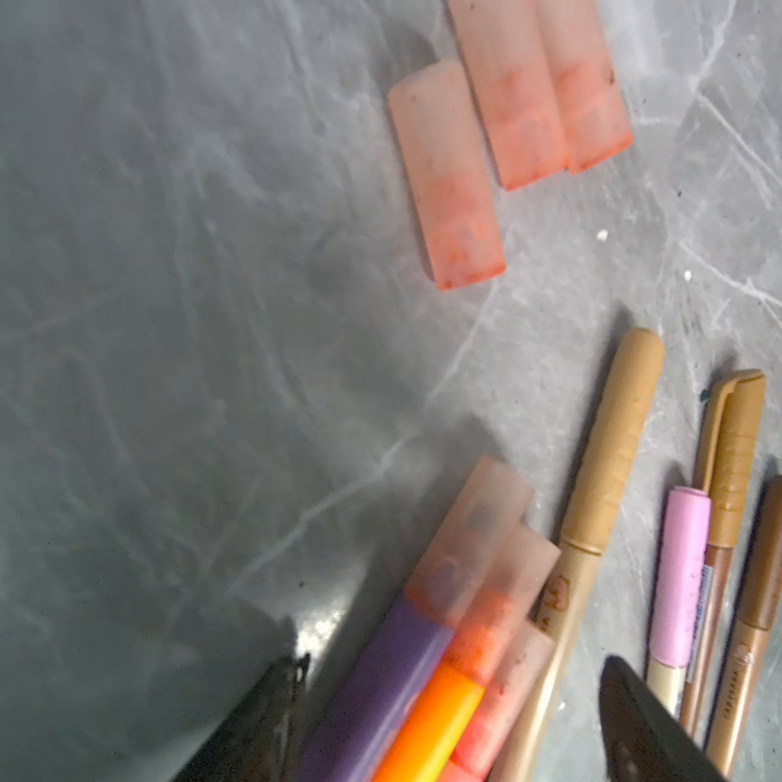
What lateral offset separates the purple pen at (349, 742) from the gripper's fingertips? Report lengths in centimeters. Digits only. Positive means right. -2.1
